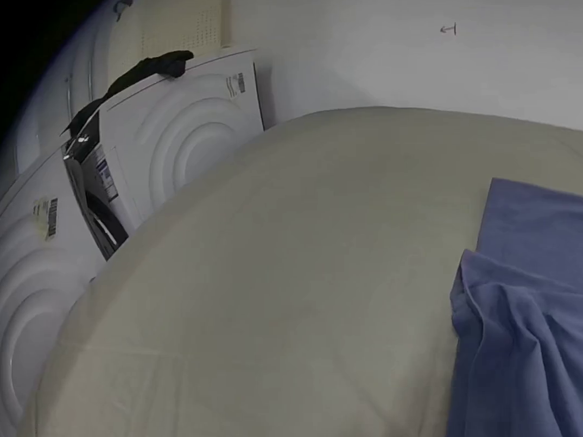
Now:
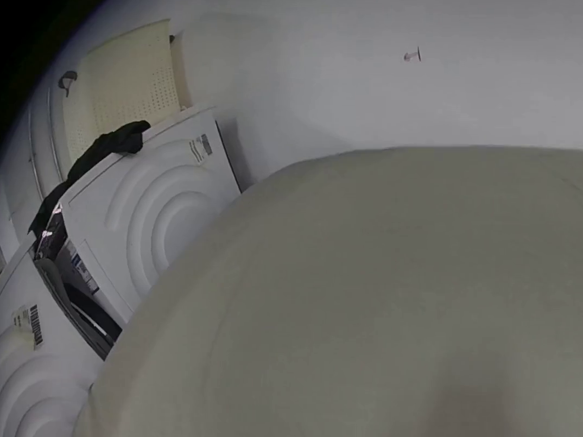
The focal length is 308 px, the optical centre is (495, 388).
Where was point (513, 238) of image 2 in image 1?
[524, 158]
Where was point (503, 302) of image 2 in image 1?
[511, 185]
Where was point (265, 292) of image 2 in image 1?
[281, 176]
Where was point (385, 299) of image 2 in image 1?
[399, 175]
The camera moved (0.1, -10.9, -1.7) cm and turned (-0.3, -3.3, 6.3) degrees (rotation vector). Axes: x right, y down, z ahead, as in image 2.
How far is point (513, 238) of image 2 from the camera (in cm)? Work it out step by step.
In image 1: (524, 158)
Lens distortion: too large to triangulate
Depth ≈ 30.8 cm
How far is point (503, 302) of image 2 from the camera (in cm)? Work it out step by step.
In image 1: (511, 185)
Lens distortion: too large to triangulate
Depth ≈ 24.9 cm
